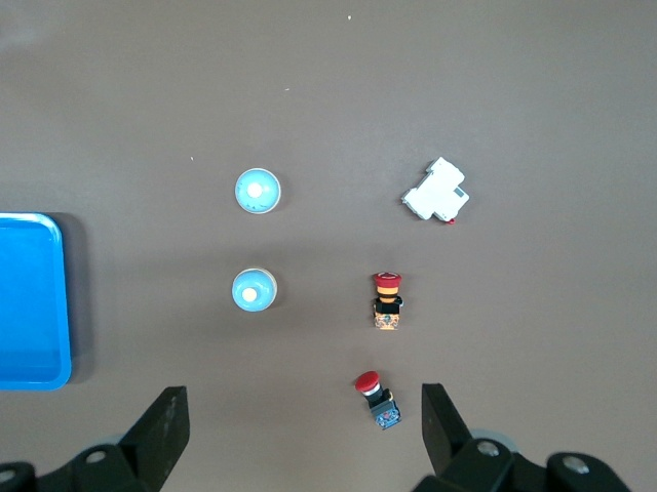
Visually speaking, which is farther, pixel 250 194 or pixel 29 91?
pixel 29 91

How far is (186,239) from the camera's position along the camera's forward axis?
22.89 inches

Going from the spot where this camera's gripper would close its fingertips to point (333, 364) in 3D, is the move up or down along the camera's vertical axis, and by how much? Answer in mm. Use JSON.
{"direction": "down", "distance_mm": 115}

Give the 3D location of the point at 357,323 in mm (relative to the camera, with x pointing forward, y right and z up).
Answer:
(586, 39, -112)

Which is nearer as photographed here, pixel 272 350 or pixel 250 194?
pixel 250 194

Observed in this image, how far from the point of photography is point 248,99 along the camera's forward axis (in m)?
0.56

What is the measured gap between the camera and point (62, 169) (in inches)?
22.66

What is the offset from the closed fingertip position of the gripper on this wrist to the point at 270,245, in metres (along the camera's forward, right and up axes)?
(0.415, -0.077, 0.063)

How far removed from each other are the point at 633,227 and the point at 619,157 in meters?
0.10

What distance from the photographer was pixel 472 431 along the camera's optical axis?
599 millimetres

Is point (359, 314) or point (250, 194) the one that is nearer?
point (250, 194)

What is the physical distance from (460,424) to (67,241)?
2.103 ft

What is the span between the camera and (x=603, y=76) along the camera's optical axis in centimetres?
53.5

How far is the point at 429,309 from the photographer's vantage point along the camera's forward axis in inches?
22.83

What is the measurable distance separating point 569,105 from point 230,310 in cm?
56.0

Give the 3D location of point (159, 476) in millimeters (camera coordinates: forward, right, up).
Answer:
(121, -53, -71)

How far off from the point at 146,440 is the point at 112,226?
547 millimetres

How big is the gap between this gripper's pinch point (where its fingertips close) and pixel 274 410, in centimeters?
48.7

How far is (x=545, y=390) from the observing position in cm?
58.7

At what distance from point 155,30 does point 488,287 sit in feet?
1.95

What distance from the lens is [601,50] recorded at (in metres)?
0.53

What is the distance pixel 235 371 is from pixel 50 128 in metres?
0.45

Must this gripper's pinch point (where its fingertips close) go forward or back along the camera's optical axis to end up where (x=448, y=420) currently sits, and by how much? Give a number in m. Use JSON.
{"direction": "back", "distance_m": 0.044}

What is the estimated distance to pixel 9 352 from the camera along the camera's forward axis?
0.61 metres

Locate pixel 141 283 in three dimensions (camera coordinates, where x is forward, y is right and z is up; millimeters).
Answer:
(591, -284, -54)
